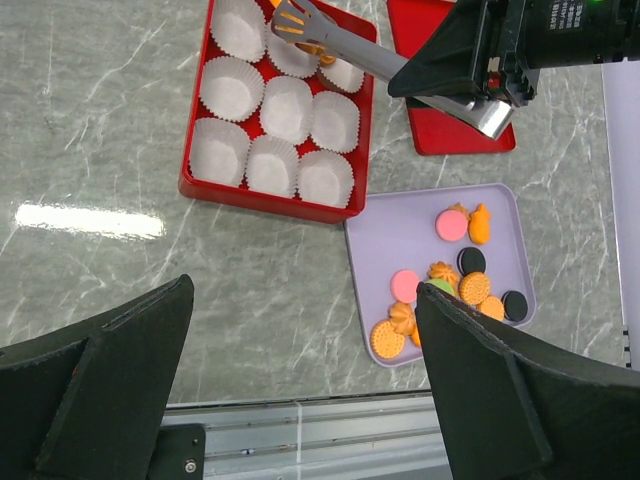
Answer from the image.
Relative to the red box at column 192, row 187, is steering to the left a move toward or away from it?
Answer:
Toward
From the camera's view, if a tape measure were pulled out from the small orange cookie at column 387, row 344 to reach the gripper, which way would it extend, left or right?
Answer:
Left
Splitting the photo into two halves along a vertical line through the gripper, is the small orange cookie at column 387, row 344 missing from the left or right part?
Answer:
Left
